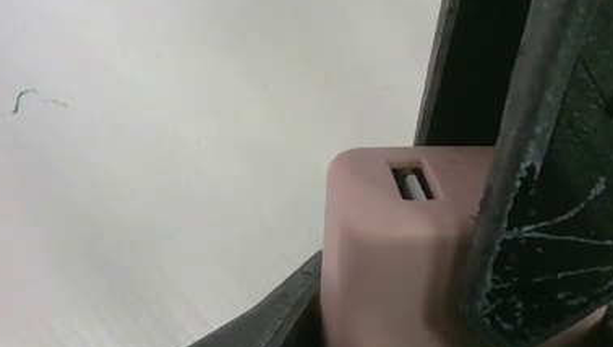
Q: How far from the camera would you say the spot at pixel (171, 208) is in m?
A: 0.274 m
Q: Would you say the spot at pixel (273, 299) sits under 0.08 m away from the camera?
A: no
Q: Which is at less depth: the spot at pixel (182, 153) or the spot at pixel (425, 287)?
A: the spot at pixel (425, 287)
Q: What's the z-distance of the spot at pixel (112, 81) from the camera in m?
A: 0.280 m
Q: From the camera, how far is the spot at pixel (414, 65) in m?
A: 0.276 m
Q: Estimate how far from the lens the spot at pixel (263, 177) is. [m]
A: 0.274 m
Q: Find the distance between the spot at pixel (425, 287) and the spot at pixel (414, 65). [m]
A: 0.192 m
